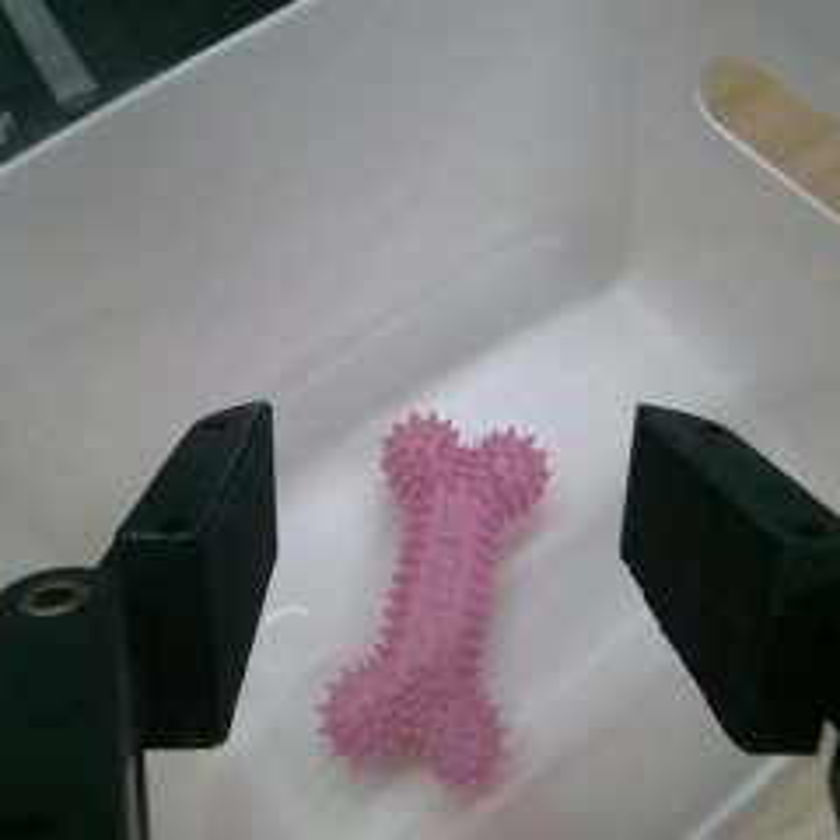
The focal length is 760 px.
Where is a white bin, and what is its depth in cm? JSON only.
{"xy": [421, 211], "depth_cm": 27.5}
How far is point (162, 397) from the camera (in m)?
0.26
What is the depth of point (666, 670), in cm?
25.8
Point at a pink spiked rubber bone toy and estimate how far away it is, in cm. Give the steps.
Pixel: (407, 694)
Edge pixels: (409, 737), (472, 450)
Size in the image = sqrt((472 - 409)^2 + (737 - 450)^2) = 294 px
True size: about 9.2 cm
Distance = focal length * true size / size in the image = 760 * 9.2 / 294 = 23.8 cm
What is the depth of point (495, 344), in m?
0.31
